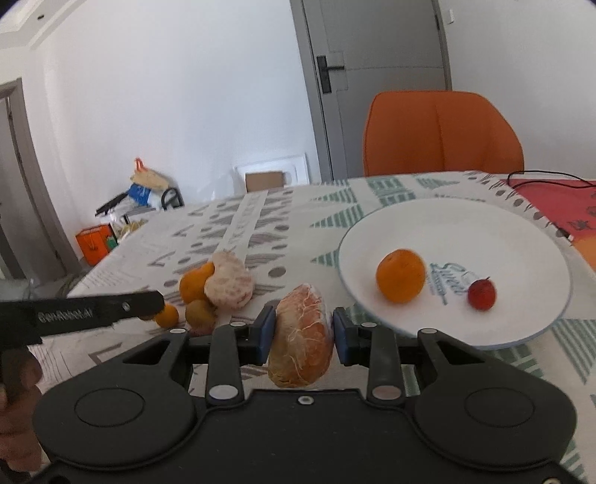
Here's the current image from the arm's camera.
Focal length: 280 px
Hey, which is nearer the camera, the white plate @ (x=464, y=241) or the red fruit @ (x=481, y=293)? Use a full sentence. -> Looking at the white plate @ (x=464, y=241) and the red fruit @ (x=481, y=293), the camera sits closer to the red fruit.
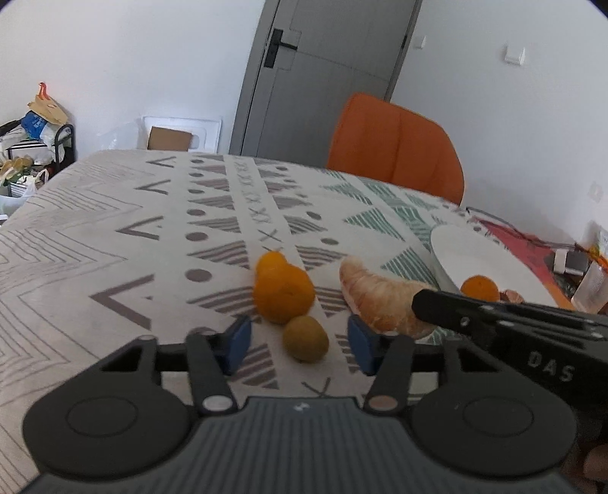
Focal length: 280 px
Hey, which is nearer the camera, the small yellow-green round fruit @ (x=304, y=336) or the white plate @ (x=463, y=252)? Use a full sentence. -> Looking at the small yellow-green round fruit @ (x=304, y=336) and the white plate @ (x=463, y=252), the camera sits closer to the small yellow-green round fruit.
